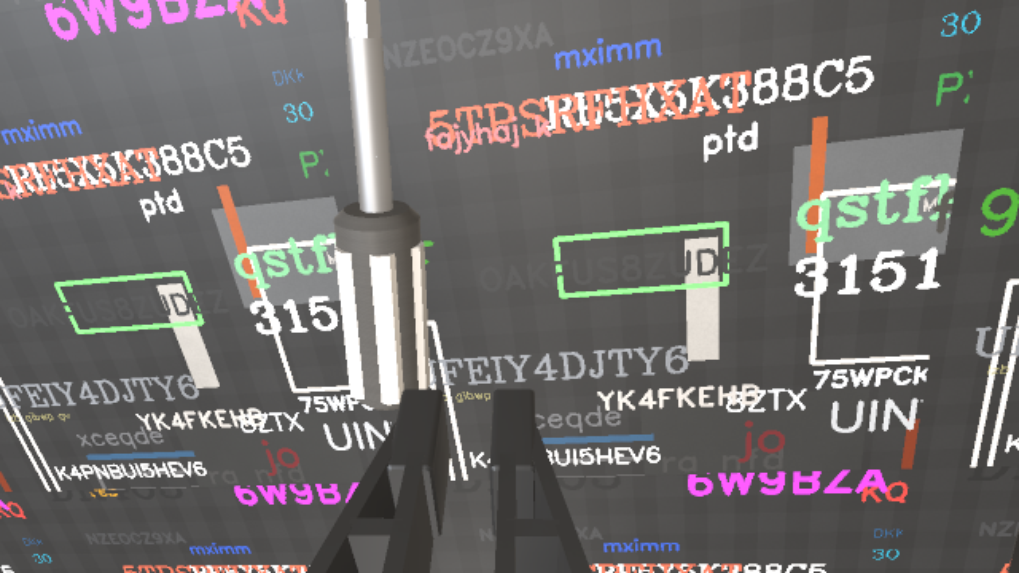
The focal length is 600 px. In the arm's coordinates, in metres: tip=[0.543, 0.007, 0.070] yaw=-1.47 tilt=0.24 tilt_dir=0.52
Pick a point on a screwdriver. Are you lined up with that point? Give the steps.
Screwdriver: pixel (378, 241)
Spot straight below the gripper: (515, 269)
Error right in the image: about -0.035 m
Error up in the image: about 0.018 m
Image right, in the arm's axes = (cos(yaw), sin(yaw)) = (cos(-1.47), sin(-1.47)) = (0.101, -0.995)
Image up, in the arm's axes = (-sin(yaw), cos(yaw)) = (0.995, 0.101)
Move = error right * image right + error up * image up = -0.035 * (0.101, -0.995) + 0.018 * (0.995, 0.101) = (0.014, 0.037) m
Target = tip + move = (0.543, 0.007) + (0.014, 0.037) = (0.557, 0.044) m
Distance to move = sqrt(0.014^2 + 0.037^2) = 0.040 m
Lined up (within 0.02 m)? 0.040 >= 0.02, so no
